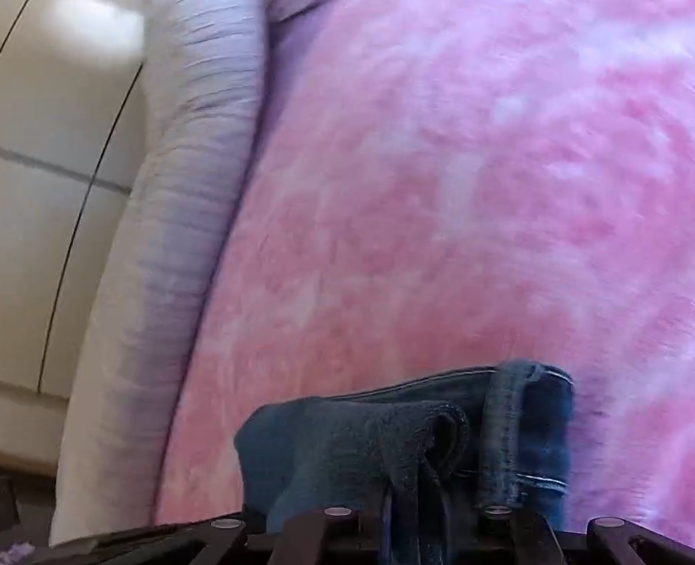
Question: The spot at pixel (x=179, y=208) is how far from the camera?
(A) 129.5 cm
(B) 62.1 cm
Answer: (B)

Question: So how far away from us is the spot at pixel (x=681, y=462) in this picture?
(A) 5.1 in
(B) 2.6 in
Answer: (A)

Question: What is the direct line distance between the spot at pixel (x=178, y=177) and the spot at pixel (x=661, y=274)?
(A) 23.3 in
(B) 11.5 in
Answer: (A)

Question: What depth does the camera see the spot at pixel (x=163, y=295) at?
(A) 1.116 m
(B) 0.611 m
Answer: (B)

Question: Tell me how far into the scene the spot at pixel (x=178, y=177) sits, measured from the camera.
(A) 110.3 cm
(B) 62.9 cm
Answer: (B)

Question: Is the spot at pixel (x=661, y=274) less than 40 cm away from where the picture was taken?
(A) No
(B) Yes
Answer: (B)

